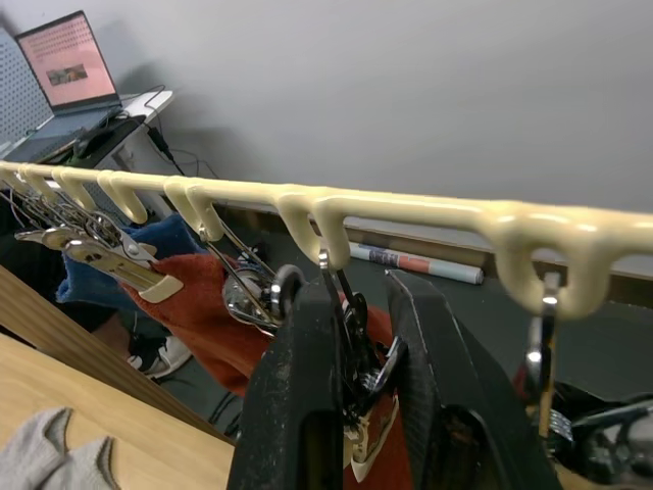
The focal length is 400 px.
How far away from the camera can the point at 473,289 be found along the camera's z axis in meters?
1.084

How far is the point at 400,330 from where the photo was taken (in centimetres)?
8.3

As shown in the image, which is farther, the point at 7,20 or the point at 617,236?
the point at 7,20

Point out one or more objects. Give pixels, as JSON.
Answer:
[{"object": "clip", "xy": [359, 346]}]

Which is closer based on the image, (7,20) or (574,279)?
(574,279)

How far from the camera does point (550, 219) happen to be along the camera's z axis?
0.234 feet

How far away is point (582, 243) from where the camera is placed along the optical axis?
0.069 m

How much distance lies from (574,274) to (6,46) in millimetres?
1438

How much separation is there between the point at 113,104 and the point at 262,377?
119.8cm

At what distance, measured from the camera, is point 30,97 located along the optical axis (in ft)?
3.655

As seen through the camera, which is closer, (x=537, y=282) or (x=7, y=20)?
(x=537, y=282)

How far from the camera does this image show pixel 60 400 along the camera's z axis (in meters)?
0.358

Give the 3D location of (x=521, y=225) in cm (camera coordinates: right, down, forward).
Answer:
(3.5, -0.3, 7.2)

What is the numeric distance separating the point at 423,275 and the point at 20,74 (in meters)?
1.262

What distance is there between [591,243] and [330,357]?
5.0 cm

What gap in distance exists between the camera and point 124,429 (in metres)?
0.322

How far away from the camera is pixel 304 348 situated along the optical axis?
6.9 cm

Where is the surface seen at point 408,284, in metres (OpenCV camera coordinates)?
(0.018, 0.009, 0.089)
